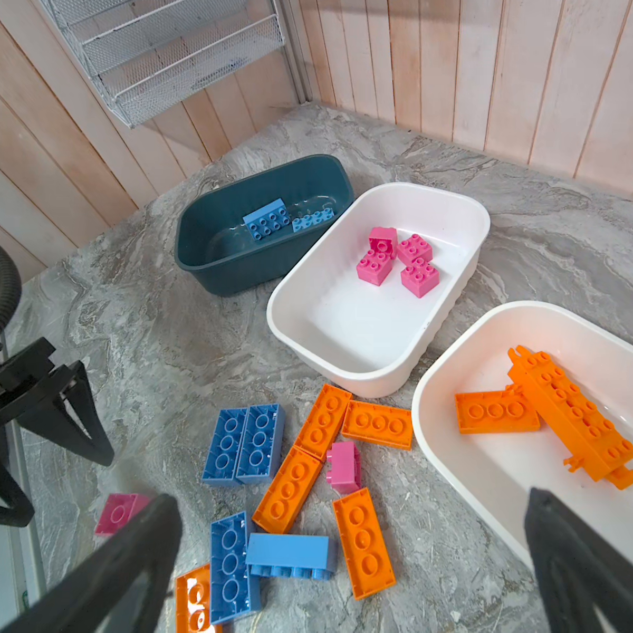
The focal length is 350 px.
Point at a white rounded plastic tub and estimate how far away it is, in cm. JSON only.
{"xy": [357, 328], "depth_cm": 40.5}
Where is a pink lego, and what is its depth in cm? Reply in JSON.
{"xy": [343, 456], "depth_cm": 29.5}
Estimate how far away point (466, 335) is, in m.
0.297
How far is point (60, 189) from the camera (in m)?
0.659
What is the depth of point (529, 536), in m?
0.096
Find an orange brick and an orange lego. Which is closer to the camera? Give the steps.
Orange brick: at (375, 423), depth ≈ 32.8 cm
Orange lego: at (371, 572), depth ≈ 26.3 cm
Comparison: 26.3 < 32.8
Answer: orange lego
